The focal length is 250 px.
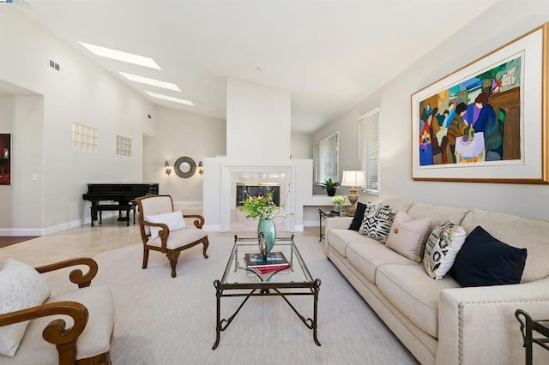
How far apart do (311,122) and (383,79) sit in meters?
3.95

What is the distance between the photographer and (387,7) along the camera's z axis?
238cm

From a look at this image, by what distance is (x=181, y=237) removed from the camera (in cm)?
308

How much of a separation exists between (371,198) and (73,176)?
6.26 meters

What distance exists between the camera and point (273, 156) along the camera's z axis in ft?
18.0

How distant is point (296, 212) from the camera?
5398 mm

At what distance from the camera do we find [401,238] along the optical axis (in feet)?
7.55

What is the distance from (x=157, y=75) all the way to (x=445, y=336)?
22.4ft

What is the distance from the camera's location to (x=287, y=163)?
537cm

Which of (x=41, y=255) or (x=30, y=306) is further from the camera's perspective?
(x=41, y=255)

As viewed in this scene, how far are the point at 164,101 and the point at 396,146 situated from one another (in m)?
7.59

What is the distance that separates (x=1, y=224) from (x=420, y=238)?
274 inches

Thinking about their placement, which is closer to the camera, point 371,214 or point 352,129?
point 371,214

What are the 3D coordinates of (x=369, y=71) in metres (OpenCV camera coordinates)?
(1.41, -1.66, 3.70)

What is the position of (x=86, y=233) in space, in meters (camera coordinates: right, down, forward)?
(-3.77, 1.02, 4.97)

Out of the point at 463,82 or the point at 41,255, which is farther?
the point at 41,255

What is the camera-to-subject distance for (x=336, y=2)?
2492mm

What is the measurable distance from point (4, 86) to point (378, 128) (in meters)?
6.39

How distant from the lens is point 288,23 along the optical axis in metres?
3.00

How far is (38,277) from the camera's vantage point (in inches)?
55.3

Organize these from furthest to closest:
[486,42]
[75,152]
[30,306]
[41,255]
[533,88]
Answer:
1. [75,152]
2. [41,255]
3. [486,42]
4. [533,88]
5. [30,306]

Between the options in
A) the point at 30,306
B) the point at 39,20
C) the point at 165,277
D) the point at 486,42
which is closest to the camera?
the point at 30,306

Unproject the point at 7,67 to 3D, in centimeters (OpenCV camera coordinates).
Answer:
(-434, -187, 404)
